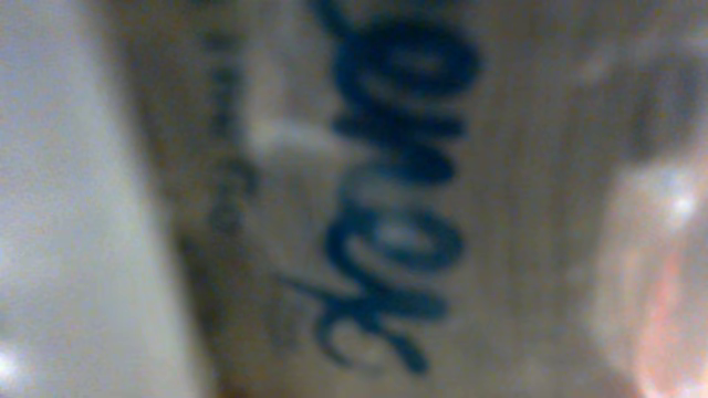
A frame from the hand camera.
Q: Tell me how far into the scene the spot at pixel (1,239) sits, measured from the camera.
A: 15.1 centimetres
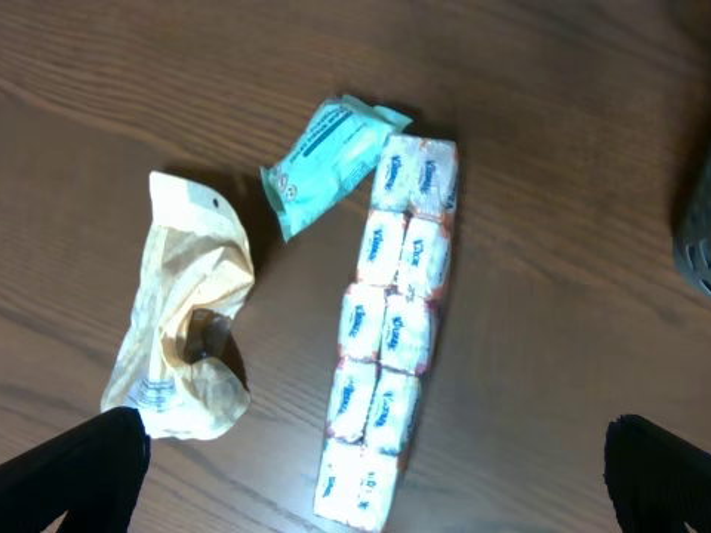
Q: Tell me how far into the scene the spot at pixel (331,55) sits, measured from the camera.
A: 42.4 centimetres
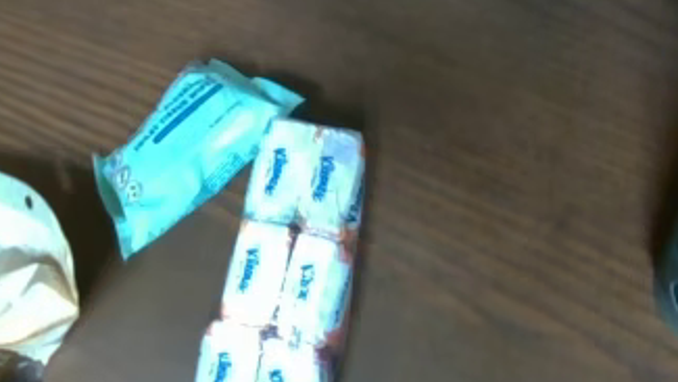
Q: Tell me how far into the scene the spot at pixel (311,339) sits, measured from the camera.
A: 33.5 centimetres
